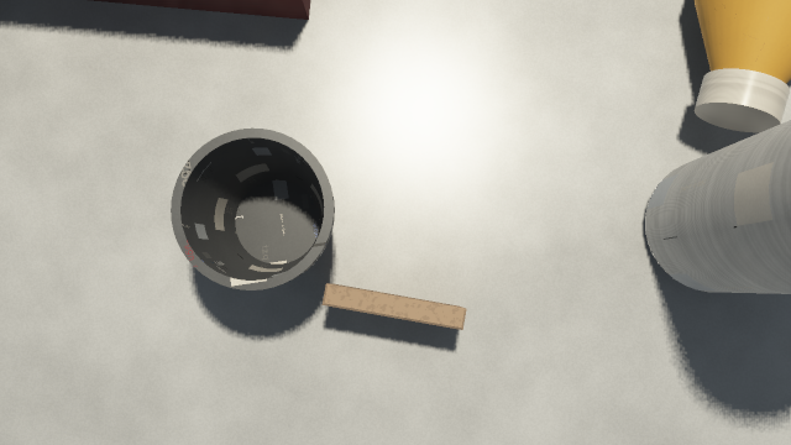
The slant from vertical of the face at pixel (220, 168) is 6 deg.
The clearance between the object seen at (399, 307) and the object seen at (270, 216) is 8 mm.
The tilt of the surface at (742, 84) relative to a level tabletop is 25 deg.
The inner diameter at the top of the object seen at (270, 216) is 47 mm.
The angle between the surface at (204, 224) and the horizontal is 83 deg.
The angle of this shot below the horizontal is 85 deg.
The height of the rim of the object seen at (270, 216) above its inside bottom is 52 mm.
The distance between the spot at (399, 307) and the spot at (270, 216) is 67 mm.
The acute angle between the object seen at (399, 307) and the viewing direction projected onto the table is 80 deg.
